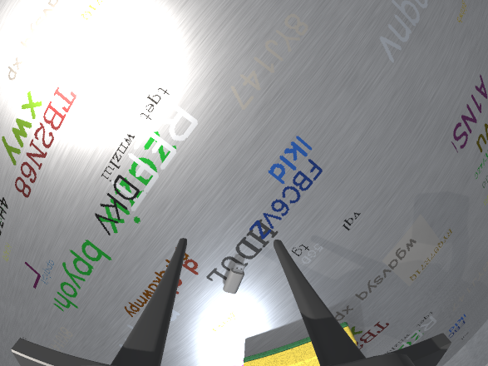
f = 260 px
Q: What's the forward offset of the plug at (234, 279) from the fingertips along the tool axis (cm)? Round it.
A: approximately 4 cm
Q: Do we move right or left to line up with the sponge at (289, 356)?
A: right
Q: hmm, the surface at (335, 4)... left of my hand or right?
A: right
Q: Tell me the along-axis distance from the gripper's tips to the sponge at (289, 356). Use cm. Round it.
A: approximately 3 cm
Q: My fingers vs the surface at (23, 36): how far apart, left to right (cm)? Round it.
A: left by 17 cm
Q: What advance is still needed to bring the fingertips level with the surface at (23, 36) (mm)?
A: approximately 53 mm
